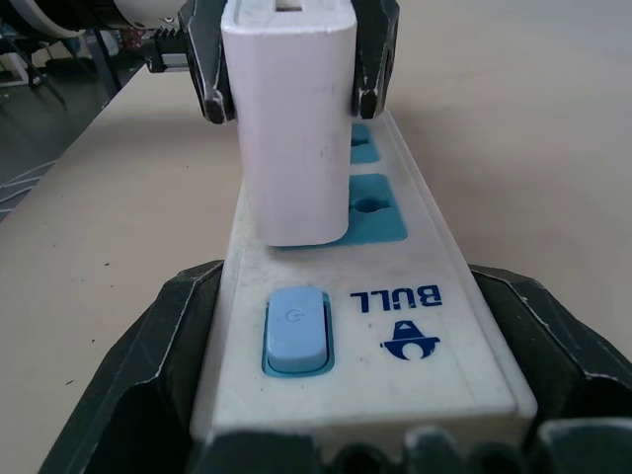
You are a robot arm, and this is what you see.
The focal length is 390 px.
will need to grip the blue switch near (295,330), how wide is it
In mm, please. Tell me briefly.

Somewhere near 12 millimetres.

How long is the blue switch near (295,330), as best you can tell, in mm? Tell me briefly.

My estimate is 17 millimetres.

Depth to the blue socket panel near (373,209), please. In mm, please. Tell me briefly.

The depth is 107 millimetres.

